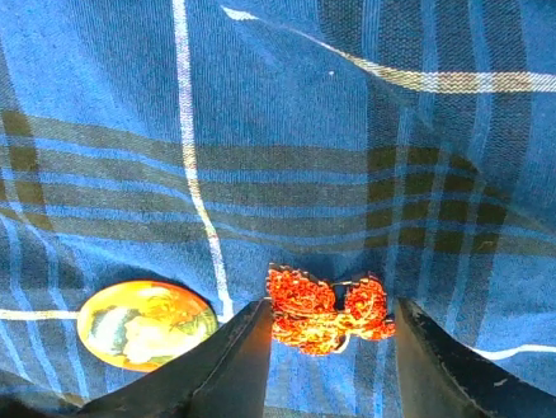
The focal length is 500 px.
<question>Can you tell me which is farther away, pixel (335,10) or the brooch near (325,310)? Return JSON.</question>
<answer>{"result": "brooch near (325,310)"}</answer>
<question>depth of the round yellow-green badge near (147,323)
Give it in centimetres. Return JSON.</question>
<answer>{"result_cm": 16.1}</answer>
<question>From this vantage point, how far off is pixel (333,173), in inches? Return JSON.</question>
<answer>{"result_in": 4.9}</answer>
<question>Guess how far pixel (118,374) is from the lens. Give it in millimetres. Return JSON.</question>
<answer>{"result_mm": 177}</answer>
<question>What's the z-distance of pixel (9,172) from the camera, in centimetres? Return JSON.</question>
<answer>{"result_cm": 14.0}</answer>
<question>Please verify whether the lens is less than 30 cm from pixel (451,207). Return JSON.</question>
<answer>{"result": true}</answer>
